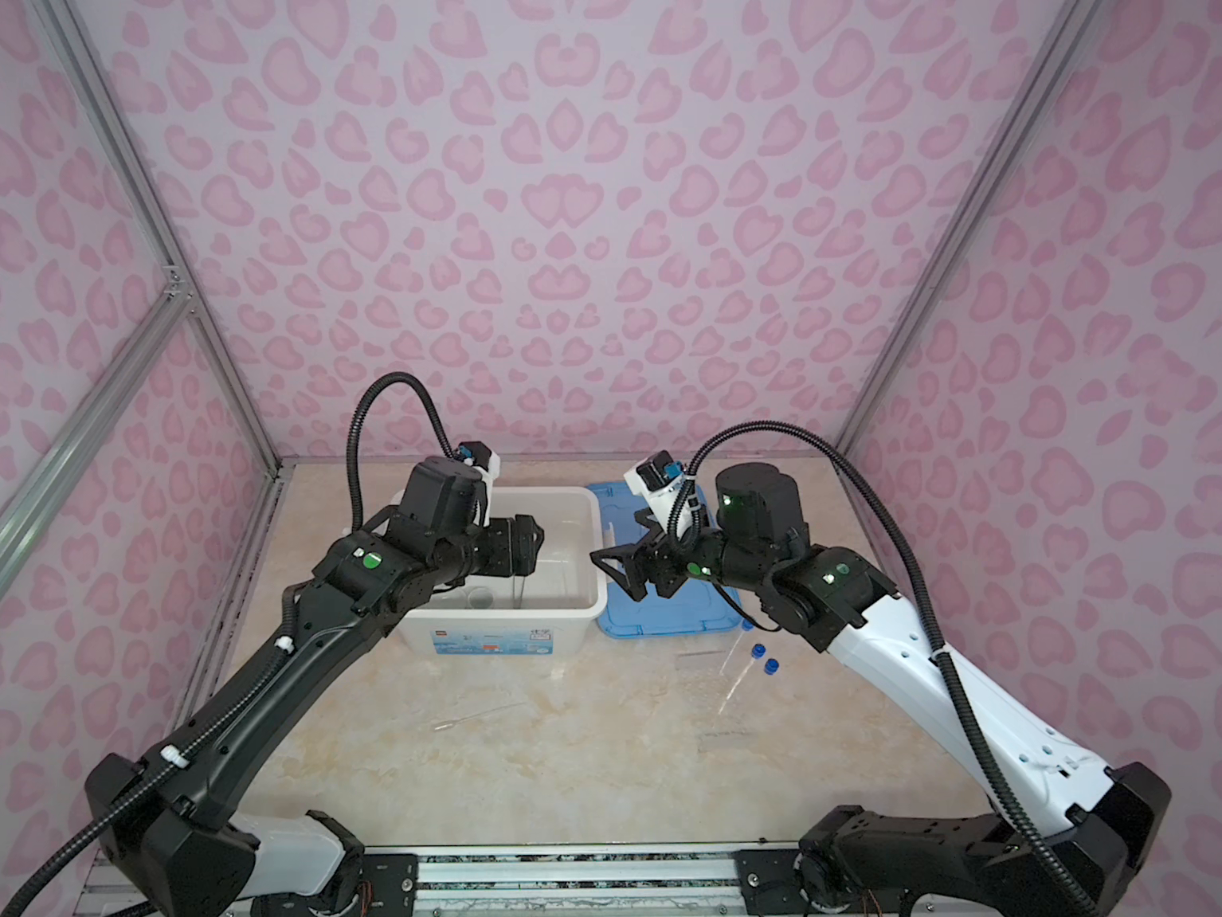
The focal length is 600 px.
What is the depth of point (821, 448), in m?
0.56
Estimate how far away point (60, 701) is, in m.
0.72
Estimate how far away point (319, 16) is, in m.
0.72
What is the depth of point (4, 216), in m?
0.65
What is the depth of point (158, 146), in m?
0.82
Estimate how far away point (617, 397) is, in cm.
115.3
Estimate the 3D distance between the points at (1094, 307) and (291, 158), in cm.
105.5
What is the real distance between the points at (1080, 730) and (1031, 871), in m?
0.48
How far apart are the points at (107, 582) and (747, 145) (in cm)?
106.7
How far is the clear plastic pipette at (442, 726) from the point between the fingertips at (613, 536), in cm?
40.0
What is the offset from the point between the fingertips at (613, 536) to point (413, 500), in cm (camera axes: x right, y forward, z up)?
-20.8, -18.4, 4.1
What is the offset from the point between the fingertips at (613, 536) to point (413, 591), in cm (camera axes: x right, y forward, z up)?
-20.3, -21.1, -3.7
